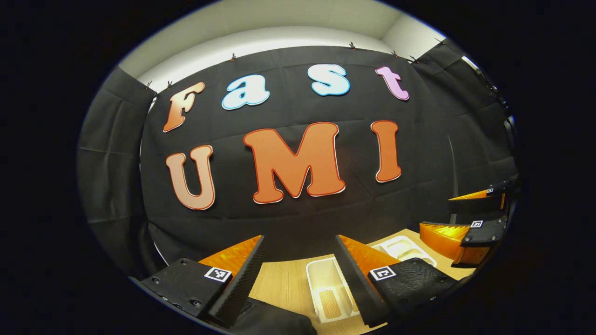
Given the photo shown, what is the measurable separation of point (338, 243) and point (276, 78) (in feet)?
2.366

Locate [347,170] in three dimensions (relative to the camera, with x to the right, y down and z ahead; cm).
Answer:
(19.7, -0.3, 57.7)

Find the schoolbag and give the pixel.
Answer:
(272, 321)

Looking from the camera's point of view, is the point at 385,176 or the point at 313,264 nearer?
the point at 313,264

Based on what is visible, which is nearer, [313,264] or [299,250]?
[313,264]

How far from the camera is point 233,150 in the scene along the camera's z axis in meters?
0.551

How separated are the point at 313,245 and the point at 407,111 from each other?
0.920 m

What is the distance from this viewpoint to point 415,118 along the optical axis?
23.38 inches

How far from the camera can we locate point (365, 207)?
0.601 meters

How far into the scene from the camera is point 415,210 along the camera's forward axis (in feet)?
2.026

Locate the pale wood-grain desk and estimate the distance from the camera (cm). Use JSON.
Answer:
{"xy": [284, 281], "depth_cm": 45.3}

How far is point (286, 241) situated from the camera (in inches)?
23.25

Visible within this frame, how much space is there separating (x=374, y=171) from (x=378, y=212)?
23.0cm

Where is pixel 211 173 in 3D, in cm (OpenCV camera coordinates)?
(-36.5, 1.5, 55.3)

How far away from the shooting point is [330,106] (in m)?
0.561

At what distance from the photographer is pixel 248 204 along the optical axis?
567mm

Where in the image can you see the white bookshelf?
[326, 291]

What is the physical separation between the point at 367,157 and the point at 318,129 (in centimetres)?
25.0

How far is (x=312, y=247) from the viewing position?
60.4cm

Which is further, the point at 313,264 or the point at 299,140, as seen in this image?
the point at 299,140
